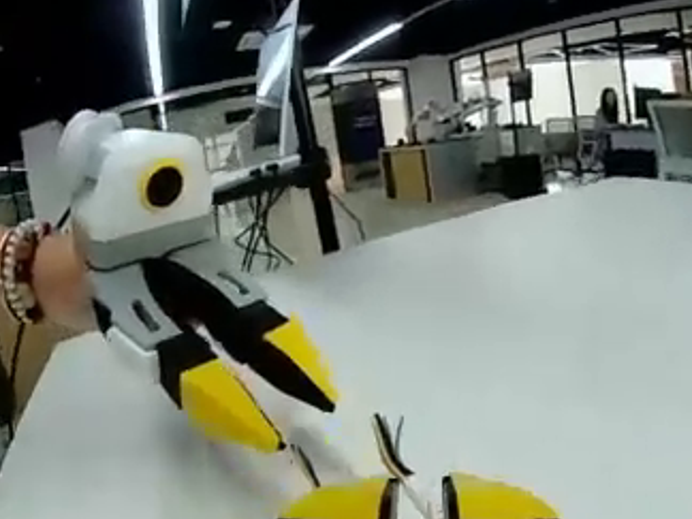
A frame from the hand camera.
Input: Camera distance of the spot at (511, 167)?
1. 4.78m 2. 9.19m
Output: 1
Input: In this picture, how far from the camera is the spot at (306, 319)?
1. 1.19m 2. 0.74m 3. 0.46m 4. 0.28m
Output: 3
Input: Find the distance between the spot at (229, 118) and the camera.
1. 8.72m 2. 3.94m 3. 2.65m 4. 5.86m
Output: 4
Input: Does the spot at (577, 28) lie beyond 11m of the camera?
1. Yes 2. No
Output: 2
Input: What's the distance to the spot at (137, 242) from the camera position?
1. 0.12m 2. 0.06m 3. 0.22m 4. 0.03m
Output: 3
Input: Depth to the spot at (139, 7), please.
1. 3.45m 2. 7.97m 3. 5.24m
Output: 1
